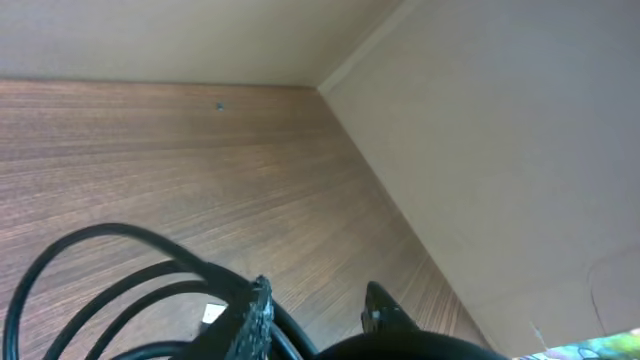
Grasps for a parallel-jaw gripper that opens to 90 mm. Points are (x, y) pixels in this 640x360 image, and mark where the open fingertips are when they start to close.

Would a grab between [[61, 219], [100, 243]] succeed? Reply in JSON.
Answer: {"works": false, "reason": "misses"}

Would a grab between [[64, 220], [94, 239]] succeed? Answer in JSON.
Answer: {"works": false, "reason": "misses"}

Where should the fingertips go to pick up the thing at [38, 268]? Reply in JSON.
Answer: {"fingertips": [[34, 244], [67, 264]]}

